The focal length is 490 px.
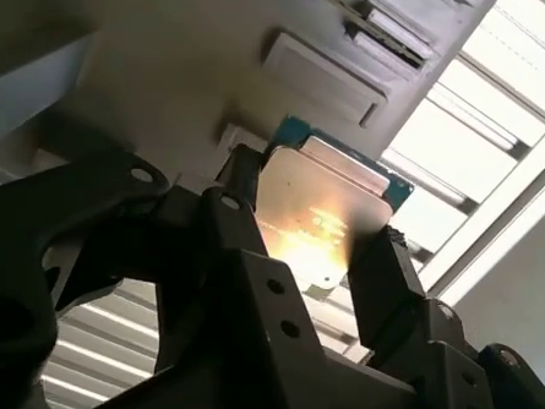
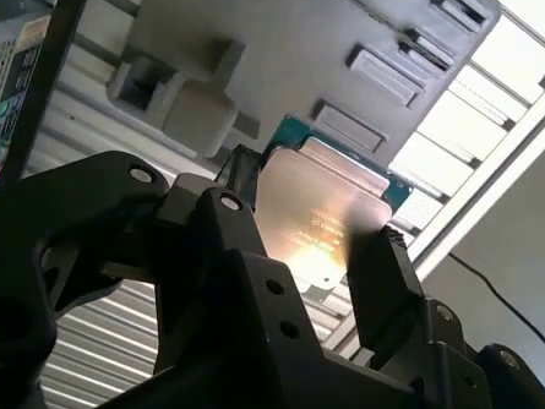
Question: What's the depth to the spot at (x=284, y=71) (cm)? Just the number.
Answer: 36.1

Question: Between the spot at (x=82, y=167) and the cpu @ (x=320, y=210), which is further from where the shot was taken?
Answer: cpu @ (x=320, y=210)

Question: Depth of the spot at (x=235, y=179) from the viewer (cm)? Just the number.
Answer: 12.9

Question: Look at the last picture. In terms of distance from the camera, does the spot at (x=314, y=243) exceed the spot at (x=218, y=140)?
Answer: No

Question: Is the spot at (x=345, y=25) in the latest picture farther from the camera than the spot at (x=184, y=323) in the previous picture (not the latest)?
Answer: Yes

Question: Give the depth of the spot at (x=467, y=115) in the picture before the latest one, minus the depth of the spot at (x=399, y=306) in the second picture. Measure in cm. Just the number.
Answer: 12.4

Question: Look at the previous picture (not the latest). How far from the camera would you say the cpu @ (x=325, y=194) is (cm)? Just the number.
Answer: 13.9

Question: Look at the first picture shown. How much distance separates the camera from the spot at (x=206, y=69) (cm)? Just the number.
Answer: 23.0

